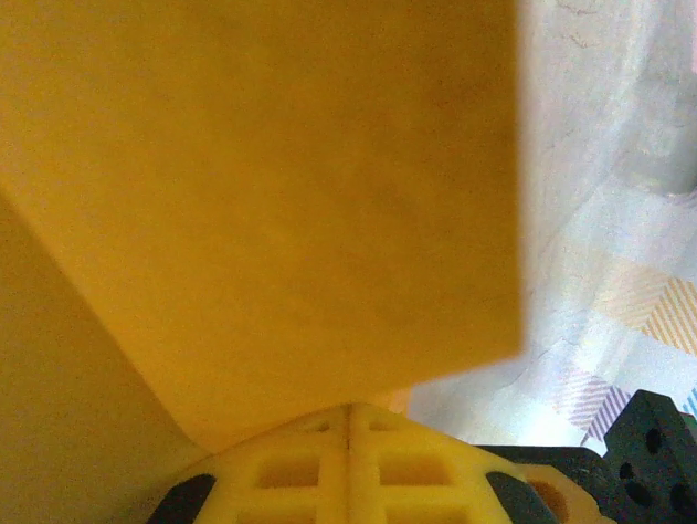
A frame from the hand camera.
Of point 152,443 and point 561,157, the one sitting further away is point 561,157.
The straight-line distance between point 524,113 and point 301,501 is 89 mm.
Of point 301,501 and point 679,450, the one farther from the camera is point 679,450.
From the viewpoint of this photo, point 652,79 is 153 mm away.
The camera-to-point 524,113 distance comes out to 97 mm.
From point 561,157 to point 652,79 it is 66 mm.
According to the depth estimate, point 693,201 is 373 mm from the camera.
